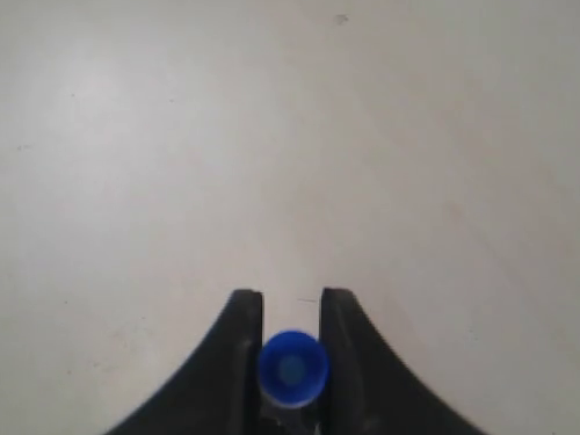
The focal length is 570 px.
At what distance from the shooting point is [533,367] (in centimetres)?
28.8

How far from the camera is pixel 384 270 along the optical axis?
0.30 meters

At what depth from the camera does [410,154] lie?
32.6 cm

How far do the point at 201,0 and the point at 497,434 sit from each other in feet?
0.99

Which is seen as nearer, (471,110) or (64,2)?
(471,110)

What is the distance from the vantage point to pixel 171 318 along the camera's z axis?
0.30 meters

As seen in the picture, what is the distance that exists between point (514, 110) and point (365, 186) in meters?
0.10

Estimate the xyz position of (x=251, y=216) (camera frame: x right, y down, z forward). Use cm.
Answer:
(-2.1, -0.1, 31.6)

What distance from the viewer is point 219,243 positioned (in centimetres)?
31.1

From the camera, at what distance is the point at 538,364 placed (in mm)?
288

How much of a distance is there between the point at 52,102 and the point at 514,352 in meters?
0.29

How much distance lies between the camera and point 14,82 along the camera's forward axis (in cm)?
34.8

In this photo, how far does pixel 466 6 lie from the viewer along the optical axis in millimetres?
358

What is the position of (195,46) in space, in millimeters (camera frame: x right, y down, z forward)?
(-59, -107, 354)

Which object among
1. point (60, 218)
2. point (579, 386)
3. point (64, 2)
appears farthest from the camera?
point (64, 2)

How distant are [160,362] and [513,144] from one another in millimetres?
226

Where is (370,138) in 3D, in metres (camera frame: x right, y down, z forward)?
(0.047, -0.046, 0.330)

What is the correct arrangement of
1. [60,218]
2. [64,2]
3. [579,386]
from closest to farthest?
[579,386], [60,218], [64,2]

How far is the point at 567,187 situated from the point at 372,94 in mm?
121

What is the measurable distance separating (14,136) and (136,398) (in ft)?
0.55

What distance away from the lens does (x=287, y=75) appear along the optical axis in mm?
346

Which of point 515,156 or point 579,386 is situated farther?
point 515,156
